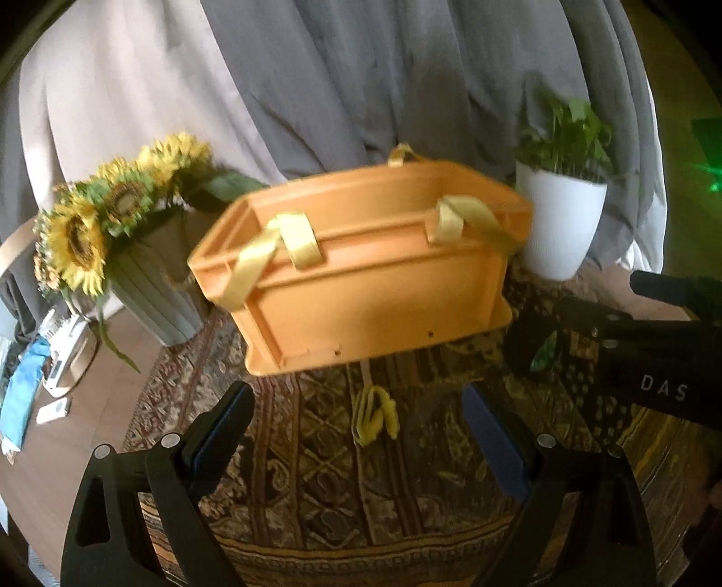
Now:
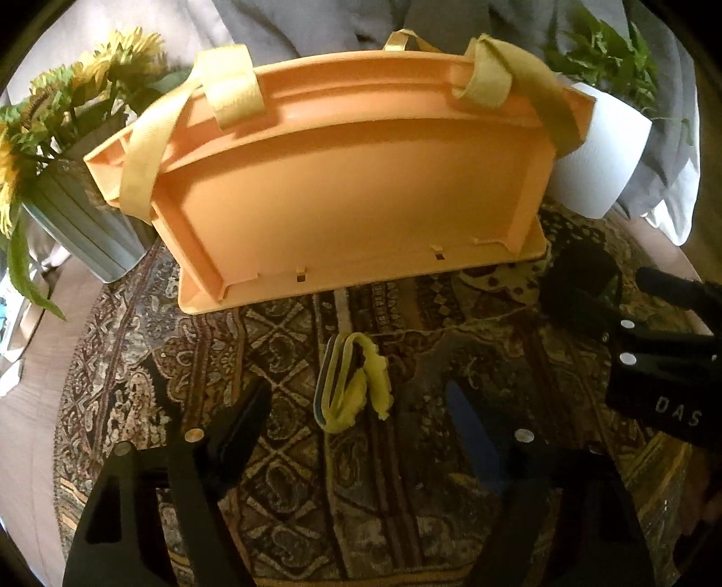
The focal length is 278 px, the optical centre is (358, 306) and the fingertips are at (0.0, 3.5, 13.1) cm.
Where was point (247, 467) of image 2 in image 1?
[304, 474]
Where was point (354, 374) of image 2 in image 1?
[375, 412]
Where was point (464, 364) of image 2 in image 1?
[447, 404]
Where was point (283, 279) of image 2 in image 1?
[325, 353]
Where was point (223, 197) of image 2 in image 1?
[288, 302]
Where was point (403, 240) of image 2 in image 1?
[405, 326]
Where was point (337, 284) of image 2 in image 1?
[362, 356]
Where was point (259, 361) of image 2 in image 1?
[310, 407]
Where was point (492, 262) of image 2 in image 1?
[468, 333]
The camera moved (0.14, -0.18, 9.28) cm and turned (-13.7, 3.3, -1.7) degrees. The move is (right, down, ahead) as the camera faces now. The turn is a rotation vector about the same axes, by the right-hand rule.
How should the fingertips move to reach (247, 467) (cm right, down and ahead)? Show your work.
In image 1: (304, 474)
Lens distortion: significant, but it mostly cancels in the depth
Without the rotation = (304, 474) rotated by (13.7, -3.3, 1.7) degrees = (290, 393)
Parallax in y = 393 − 467 = -74 px
Pixels from centre = 393 − 306 = 87 px
Depth = (focal length × move down − pixels from centre × move ahead) ÷ parallax = (278 × (-0.18) − 87 × 9.28) ÷ (-74) = (-50.04 − 807.36) ÷ (-74) = -857.4 ÷ (-74) = 11.6 cm
Right of the camera ≈ -5.6 cm
Down from the camera ≈ 8.2 cm
Offset = (right, down, depth) − fingertips = (-5.6, 8.2, 11.6) − (0.0, 3.5, 13.1) = (-5.6, 4.7, -1.5) cm
Between the fingers? no
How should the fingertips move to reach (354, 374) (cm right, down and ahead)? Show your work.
In image 1: (375, 412)
Lens distortion: too large to triangulate
Depth ≈ 14.4 cm
Right of the camera = (x − centre x) × depth ÷ focal length = (354 − 358) × 14.4 ÷ 278 = -0.2 cm
Down from the camera = (y − centre y) × depth ÷ focal length = (374 − 306) × 14.4 ÷ 278 = 3.5 cm
Offset = (right, down, depth) − fingertips = (-0.2, 3.5, 14.4) − (0.0, 3.5, 13.1) = (-0.2, 0.0, 1.3) cm
Between the fingers? maybe
